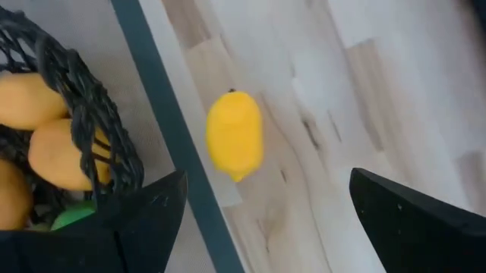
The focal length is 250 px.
Question: Which side of the yellow lemon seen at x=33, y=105 needs a block so the yellow fruit seen at x=233, y=130 can't slide sideways into it, right or left, from the camera's view? Format: JSON
Answer: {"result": "right"}

Question: Suppose the yellow fruit seen at x=233, y=130 and the yellow lemon swapped positions. From the camera's view, which side of the yellow lemon would the yellow fruit seen at x=233, y=130 sit on, left or right? Format: JSON
Answer: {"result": "left"}

Question: If the gripper moved left, as seen from its wrist camera, would that carry it toward the green fruit seen at x=81, y=209? Format: JSON
Answer: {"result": "yes"}

Question: If this image is rotated 90 degrees counterclockwise, would the green fruit seen at x=81, y=209 end up below or above the gripper? Format: JSON
Answer: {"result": "below"}

